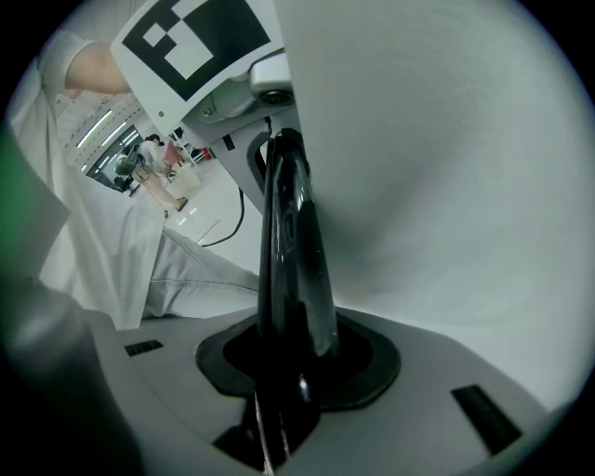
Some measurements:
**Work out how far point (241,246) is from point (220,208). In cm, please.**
Roughly 71.4 cm.

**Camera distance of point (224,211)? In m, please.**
The camera is 1.549 m from point (224,211).

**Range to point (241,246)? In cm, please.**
124.6 cm from the camera.

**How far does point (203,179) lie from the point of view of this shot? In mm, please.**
I'd estimate 2168 mm.

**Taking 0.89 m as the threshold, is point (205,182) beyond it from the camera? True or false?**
true

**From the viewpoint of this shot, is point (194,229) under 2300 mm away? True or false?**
true

